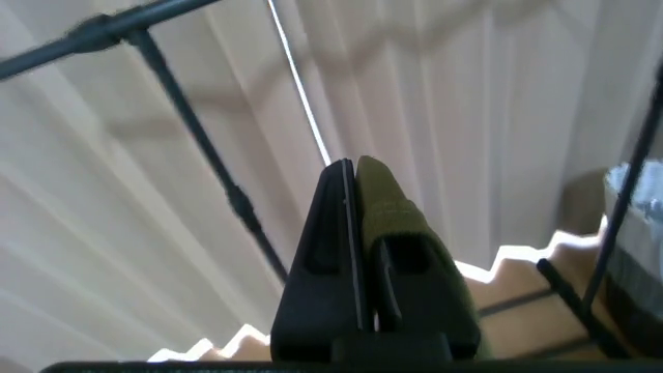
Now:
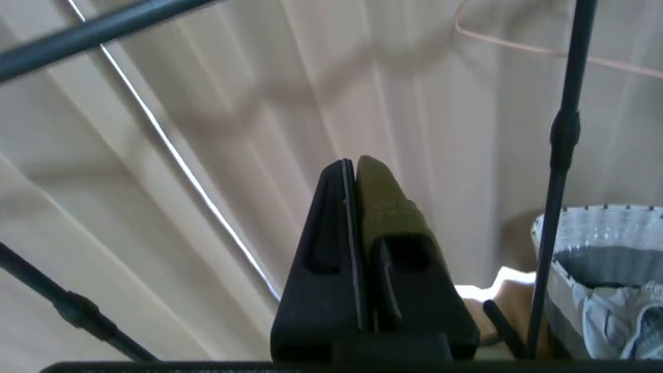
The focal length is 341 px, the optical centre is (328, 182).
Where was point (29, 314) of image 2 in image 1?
[140, 237]
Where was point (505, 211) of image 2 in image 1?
[568, 172]
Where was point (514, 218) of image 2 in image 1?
[575, 179]
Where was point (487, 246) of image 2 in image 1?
[549, 205]
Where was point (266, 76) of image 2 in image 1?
[392, 16]
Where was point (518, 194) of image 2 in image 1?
[588, 153]
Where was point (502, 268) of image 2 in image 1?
[557, 232]
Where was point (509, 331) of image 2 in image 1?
[564, 285]
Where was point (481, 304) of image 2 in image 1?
[534, 264]
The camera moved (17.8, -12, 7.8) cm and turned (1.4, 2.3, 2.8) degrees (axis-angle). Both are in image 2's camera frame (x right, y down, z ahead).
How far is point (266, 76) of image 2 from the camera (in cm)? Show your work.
In image 1: (392, 16)
Lens distortion: small
Corrected for the turn = (392, 16) rotated by (-1.4, -2.3, -2.8) degrees = (369, 25)
Parallax in x = 369 - 266 = 103 px
Pixels from centre = 369 - 328 = 41 px
Depth = (focal length * move right - pixels from centre * move ahead) / parallax = (341 * 17.8 - 41 * 7.8) / 103 = (6069.8 - 319.8) / 103 = 5750 / 103 = 55.8 cm
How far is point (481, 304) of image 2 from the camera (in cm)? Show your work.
In image 1: (534, 264)
Lens distortion: small
Corrected for the turn = (534, 264) rotated by (-1.4, -2.3, -2.8) degrees = (521, 261)
Parallax in y = 261 - 304 = -43 px
Pixels from centre = 261 - 182 = 79 px
Depth = (focal length * move down - pixels from centre * move ahead) / parallax = (341 * (-12) - 79 * 7.8) / (-43) = (-4092 - 616.2) / (-43) = -4708.2 / (-43) = 109.5 cm
